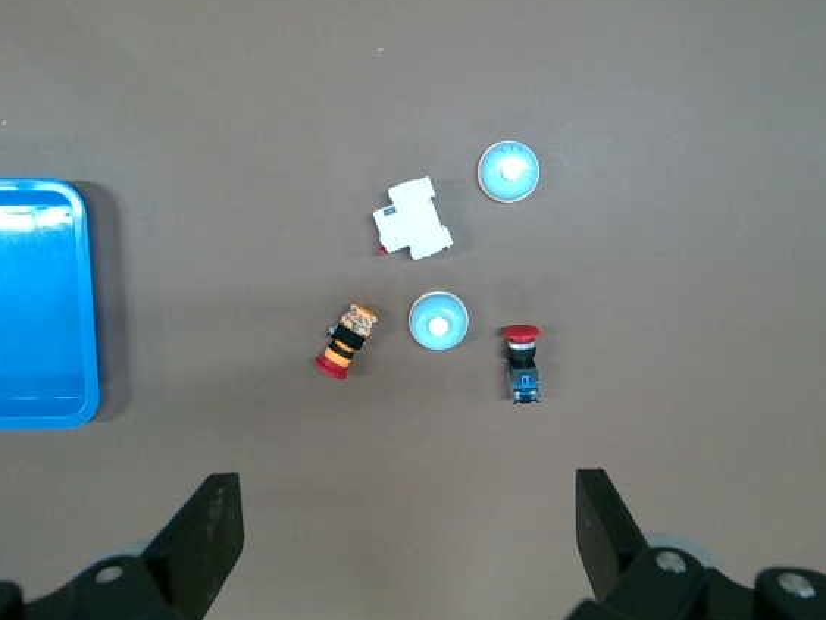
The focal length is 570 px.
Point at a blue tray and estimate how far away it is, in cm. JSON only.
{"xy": [36, 381], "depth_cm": 62.3}
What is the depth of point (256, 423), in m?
0.631
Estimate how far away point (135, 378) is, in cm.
62.5
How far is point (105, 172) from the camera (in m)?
0.602
